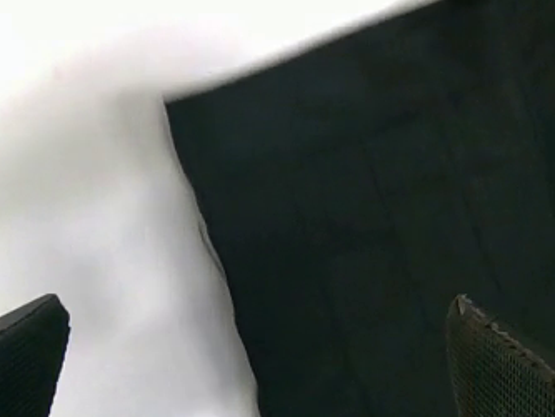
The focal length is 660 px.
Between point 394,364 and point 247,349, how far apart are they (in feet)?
0.219

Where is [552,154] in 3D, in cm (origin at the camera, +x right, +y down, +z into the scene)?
(13.4, -2.6, 32.0)

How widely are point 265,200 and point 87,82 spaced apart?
3.30 inches

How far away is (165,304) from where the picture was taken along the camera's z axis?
0.845ft

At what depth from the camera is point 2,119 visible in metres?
0.240

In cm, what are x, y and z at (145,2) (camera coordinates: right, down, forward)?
(-5.2, -8.1, 26.0)

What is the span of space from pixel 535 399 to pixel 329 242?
18.7 centimetres

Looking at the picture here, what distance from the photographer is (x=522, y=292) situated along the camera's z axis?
0.306m

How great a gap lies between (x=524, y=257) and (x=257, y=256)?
13.1 cm

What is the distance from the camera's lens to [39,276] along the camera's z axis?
24.2 cm

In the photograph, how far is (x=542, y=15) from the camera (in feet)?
1.062

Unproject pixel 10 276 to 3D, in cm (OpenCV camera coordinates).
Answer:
(-9.7, 2.5, 23.8)

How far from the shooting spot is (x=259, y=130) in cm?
27.3

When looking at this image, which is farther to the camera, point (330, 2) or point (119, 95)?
point (330, 2)

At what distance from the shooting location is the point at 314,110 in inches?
11.07

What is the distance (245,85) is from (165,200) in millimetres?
58

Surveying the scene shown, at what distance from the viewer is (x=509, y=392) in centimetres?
10.4

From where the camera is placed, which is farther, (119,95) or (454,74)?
(454,74)

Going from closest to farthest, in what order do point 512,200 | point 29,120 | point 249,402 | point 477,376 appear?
point 477,376, point 29,120, point 249,402, point 512,200

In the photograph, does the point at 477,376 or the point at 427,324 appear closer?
the point at 477,376

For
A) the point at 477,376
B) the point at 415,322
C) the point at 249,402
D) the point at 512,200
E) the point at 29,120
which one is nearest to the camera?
the point at 477,376

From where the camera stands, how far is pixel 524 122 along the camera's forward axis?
1.037 feet
